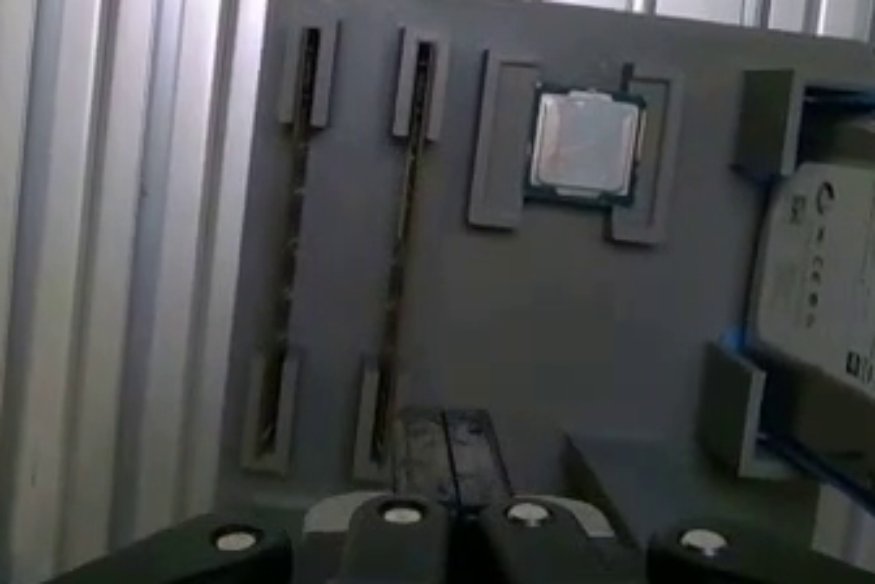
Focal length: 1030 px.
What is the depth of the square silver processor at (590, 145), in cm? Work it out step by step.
Actual span ≈ 3.4 cm
Endpoints: (533, 137), (637, 152)
Span in the image = sqrt((637 - 533)^2 + (152 - 137)^2) = 105 px
Depth = focal length * actual span / span in the image = 1030 * 3.4 / 105 = 33.4 cm
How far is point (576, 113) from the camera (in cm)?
33.0
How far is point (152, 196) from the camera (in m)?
0.349
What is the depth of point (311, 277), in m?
0.340
